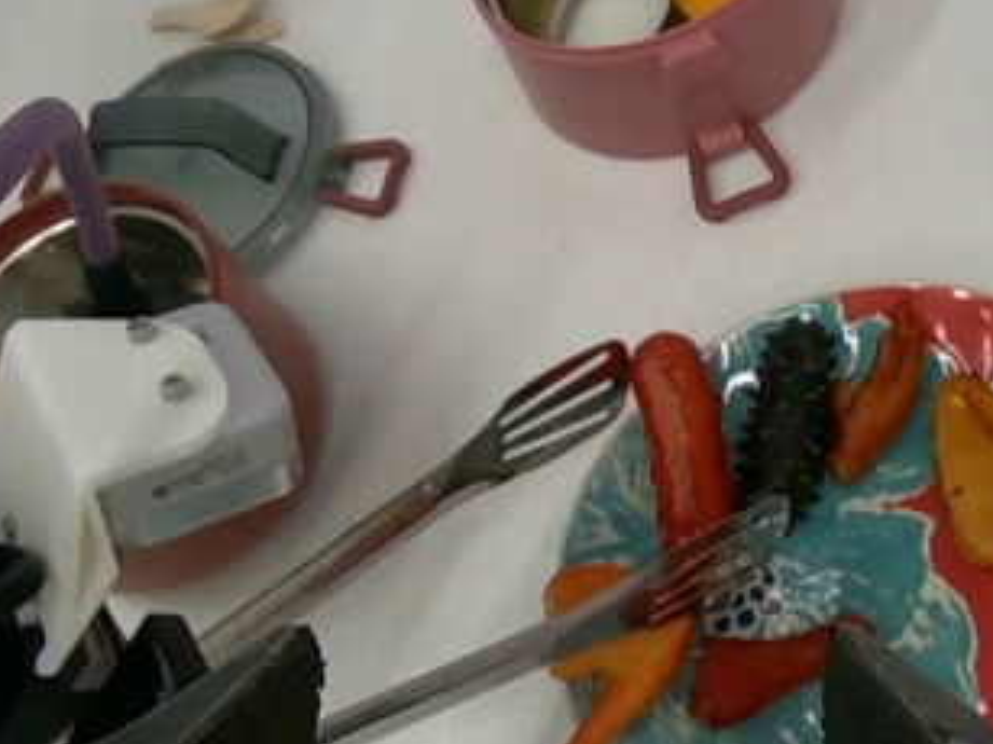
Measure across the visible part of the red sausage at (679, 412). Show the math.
Actual size ≈ 6.7 cm
Endpoints: (665, 336), (702, 529)
Apparent size = √((702 − 665)² + (529 − 336)²) = 197 px
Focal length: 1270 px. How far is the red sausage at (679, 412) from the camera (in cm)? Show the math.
Depth = focal length × actual size ÷ apparent size = 1270 × 6.7 ÷ 197 = 43.2 cm
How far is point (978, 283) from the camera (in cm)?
45.7
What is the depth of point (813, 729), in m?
0.403
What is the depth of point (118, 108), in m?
0.578
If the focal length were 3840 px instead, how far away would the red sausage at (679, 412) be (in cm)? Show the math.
Depth = focal length × actual size ÷ apparent size = 3840 × 6.7 ÷ 197 = 130.6 cm
